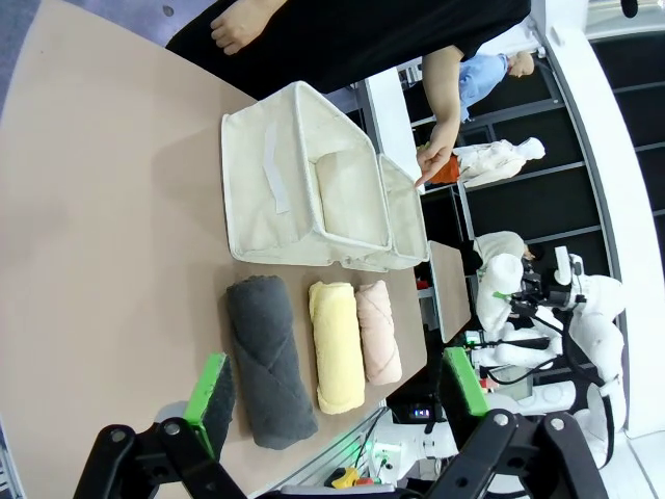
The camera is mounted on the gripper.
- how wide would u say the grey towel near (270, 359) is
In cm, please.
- 7.5 centimeters
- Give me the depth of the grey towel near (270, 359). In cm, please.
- 41.9 centimeters
